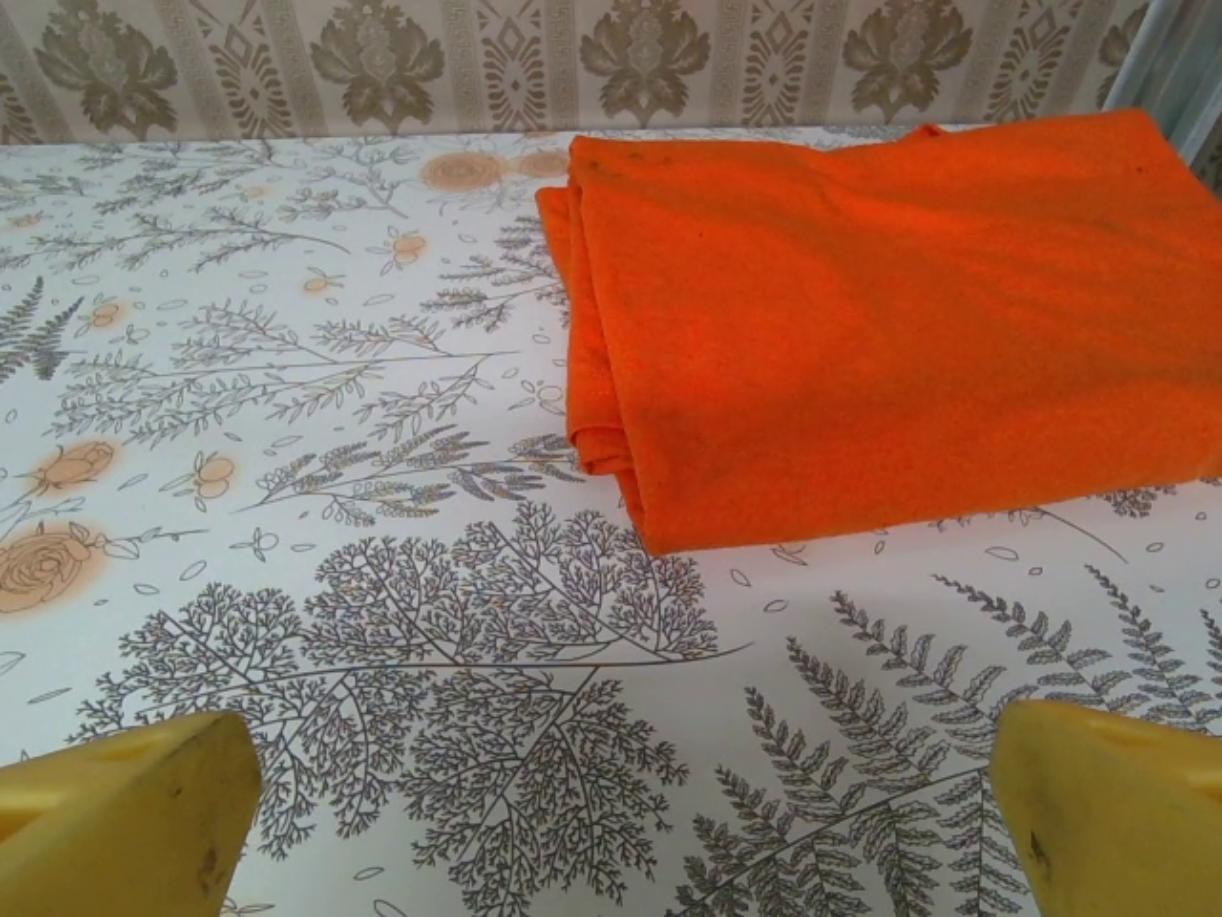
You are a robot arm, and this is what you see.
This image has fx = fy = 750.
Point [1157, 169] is 25 mm above the table.
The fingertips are 79 mm off the table.
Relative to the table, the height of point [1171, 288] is 19 mm.
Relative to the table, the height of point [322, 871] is 0 mm.
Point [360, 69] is 19 mm above the table.
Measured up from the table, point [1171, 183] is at 24 mm.
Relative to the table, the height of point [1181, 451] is 18 mm.
